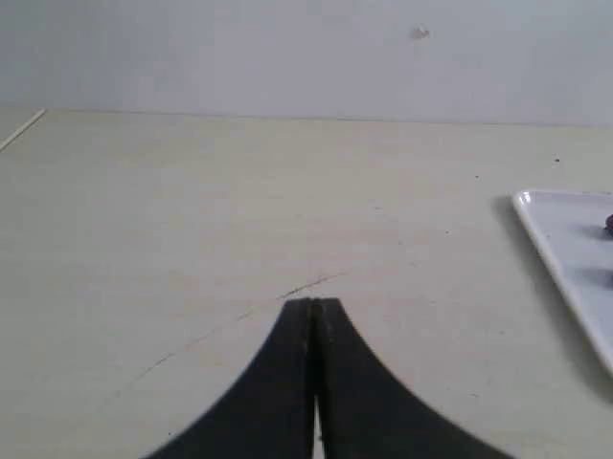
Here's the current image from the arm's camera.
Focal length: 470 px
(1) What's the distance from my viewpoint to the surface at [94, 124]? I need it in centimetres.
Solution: 65.2 centimetres
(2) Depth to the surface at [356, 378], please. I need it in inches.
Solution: 3.1 inches
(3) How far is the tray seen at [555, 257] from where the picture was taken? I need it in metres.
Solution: 0.427 metres
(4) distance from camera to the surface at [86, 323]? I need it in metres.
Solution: 0.352 metres
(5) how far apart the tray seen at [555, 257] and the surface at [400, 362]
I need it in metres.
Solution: 0.196 metres
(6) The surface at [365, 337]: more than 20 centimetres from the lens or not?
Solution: Yes
